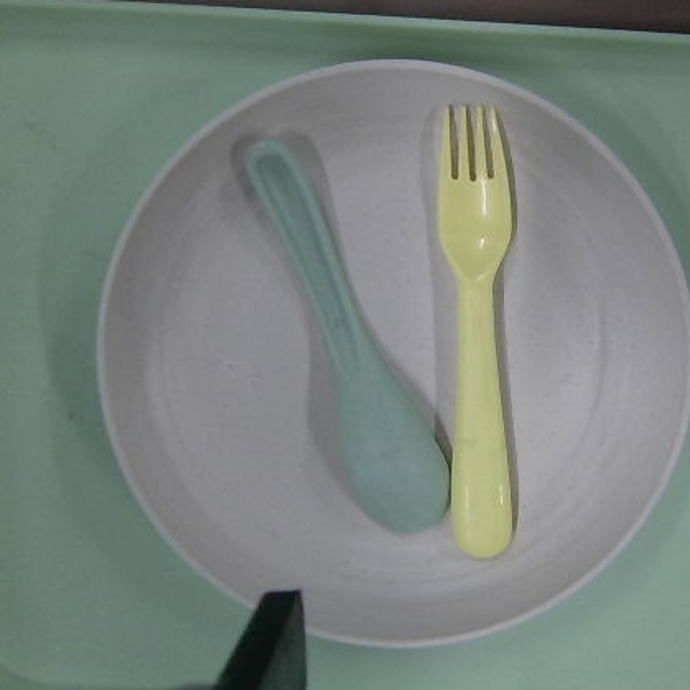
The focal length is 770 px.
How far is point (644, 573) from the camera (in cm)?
29.4
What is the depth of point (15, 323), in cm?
27.2
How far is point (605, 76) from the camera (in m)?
0.26
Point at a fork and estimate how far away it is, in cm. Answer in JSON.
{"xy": [480, 371], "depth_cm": 26.8}
